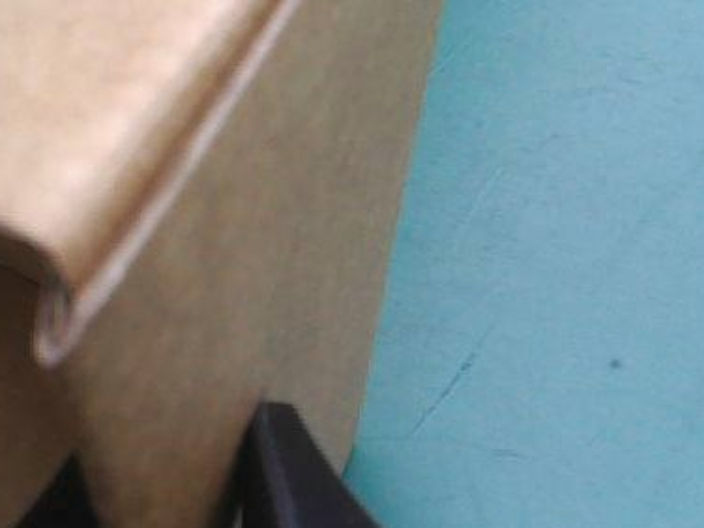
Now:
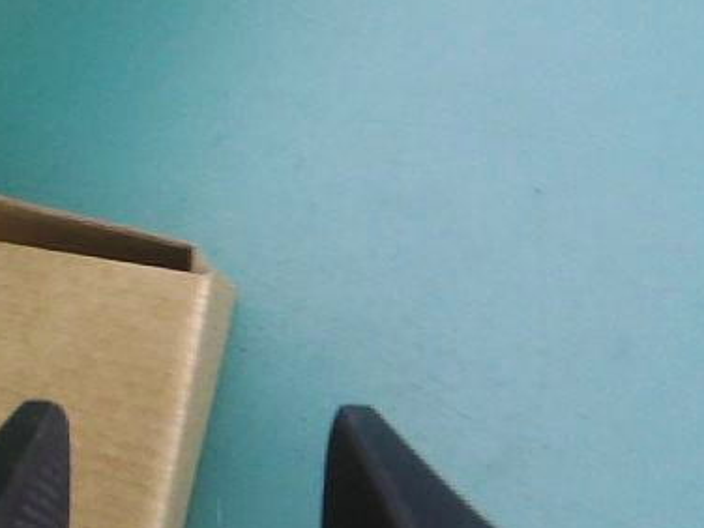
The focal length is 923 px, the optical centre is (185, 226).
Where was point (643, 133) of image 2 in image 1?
out of view
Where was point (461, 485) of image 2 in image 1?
[666, 168]
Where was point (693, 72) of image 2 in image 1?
out of view
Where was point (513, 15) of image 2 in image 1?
out of view
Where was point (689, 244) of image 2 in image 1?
out of view
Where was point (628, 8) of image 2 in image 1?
out of view
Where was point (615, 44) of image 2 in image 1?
out of view
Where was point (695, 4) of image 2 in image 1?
out of view
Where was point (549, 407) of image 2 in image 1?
out of view
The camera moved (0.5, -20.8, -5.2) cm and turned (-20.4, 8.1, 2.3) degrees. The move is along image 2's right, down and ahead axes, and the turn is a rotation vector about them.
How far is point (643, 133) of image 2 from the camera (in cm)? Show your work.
In image 1: out of view, so can't triangulate
Depth ≈ 33.4 cm
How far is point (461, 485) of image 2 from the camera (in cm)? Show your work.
In image 1: (666, 168)
Lens distortion: small
With the camera's turn undone = (666, 168) rotated by (20.4, -8.1, -2.3) degrees = (535, -188)
Disparity in y = -188 - 485 = -673 px
Pixels from centre = -188 - 226 = -414 px
Depth = (focal length × move down - pixels from centre × move ahead) / disparity = (923 × (-20.8) - (-414) × (-5.2)) / (-673) = (-19198.4 - 2152.8) / (-673) = -21351.2 / (-673) = 31.7 cm
